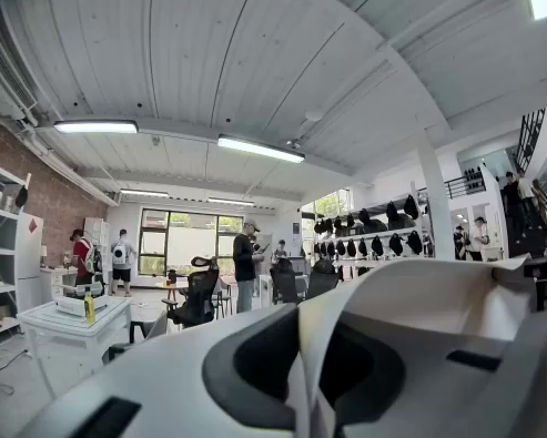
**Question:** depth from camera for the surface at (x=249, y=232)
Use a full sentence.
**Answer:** The image puts the surface at (x=249, y=232) at a depth of 8.0ft.

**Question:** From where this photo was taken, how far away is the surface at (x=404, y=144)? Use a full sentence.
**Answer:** From the lens, the surface at (x=404, y=144) is about 6.5ft away.

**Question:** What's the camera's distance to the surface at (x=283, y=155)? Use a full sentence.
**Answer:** The surface at (x=283, y=155) sits 7.2ft from the camera.

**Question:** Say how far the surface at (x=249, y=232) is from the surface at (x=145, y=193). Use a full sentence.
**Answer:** The surface at (x=249, y=232) and the surface at (x=145, y=193) sit about 9.7ft from each other.

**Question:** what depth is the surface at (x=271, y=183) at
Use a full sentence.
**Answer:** Relative to the camera, the surface at (x=271, y=183) sits at a depth of 13.0ft.

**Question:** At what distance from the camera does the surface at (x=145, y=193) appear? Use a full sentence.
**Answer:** Measured from the camera, the surface at (x=145, y=193) is 11.4ft away.

